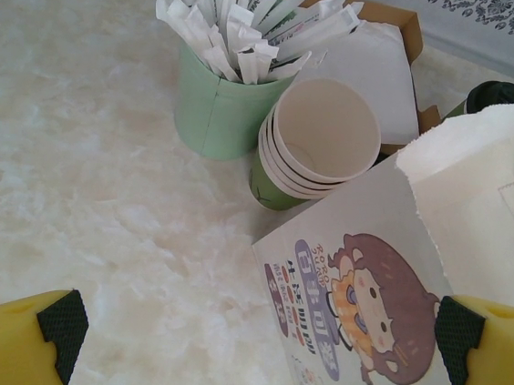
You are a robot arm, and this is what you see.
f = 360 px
(1) if the gripper stays where it is, does the black lid at pixel x=489, y=93 have to go left to line up with it? Answer yes or no.
Solution: Yes
(2) Is the pale green cup at pixel x=221, y=114 situated farther than 22 in from the tips of the gripper's fingers, straight-line? Answer yes or no.
Solution: No
